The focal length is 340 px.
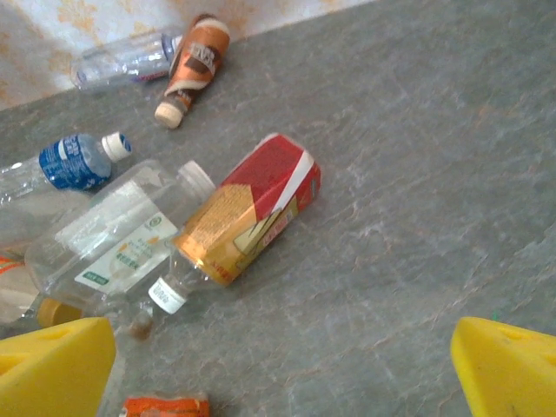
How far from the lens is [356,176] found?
350 millimetres

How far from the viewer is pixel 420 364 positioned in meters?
0.252

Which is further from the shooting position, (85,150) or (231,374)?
(85,150)

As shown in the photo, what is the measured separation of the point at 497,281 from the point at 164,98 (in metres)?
0.415

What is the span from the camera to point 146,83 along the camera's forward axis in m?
0.523

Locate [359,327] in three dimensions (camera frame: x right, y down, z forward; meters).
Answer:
(0.063, 0.099, 0.275)

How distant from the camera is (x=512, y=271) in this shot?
0.271 meters

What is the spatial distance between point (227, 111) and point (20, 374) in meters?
0.416

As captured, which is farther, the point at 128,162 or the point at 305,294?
the point at 128,162

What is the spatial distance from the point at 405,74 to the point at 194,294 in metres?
0.350

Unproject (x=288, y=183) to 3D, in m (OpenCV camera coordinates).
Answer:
(0.006, -0.019, 0.295)

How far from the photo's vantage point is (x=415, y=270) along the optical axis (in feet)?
0.946

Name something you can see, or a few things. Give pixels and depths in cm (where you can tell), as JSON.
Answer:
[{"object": "red-and-gold labelled bottle", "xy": [248, 216], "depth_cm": 28.4}, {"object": "clear white-labelled bottle", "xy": [113, 234]}]

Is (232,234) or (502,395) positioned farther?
(232,234)

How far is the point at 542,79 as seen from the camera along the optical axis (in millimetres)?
361

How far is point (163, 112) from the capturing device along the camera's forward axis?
1.413ft

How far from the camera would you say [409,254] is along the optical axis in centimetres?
29.7

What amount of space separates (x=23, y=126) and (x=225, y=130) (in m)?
0.364
